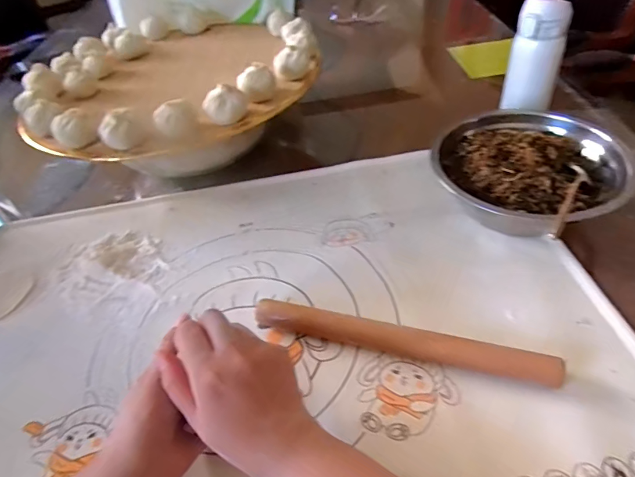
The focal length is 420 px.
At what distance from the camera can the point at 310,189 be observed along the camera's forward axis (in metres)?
0.56

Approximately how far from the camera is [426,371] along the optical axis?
0.37 m

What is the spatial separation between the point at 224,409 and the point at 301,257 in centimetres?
23.8

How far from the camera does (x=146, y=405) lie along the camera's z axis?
11.37 inches

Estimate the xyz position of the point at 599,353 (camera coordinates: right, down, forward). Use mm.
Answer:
(248, 101, 359)

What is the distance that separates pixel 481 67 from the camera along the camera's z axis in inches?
28.33

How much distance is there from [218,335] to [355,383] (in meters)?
0.14

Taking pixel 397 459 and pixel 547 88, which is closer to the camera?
pixel 397 459

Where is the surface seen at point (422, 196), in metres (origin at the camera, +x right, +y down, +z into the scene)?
(0.131, -0.052, 0.520)

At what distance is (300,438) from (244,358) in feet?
0.22

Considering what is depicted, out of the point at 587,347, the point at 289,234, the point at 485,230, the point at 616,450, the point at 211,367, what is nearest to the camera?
the point at 211,367

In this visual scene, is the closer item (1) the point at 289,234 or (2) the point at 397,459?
(2) the point at 397,459

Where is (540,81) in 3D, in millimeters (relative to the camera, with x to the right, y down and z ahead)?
(299, -210, 553)

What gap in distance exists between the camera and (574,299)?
0.39m

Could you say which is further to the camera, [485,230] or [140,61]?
[140,61]

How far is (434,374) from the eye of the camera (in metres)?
0.36

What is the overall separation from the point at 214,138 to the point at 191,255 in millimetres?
145

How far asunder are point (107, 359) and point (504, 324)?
38.8cm

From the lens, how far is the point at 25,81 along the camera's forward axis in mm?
549

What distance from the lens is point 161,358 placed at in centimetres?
29.6

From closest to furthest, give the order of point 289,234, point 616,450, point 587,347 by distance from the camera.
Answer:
point 616,450, point 587,347, point 289,234

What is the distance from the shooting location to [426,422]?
33.8cm

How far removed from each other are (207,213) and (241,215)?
0.05 meters
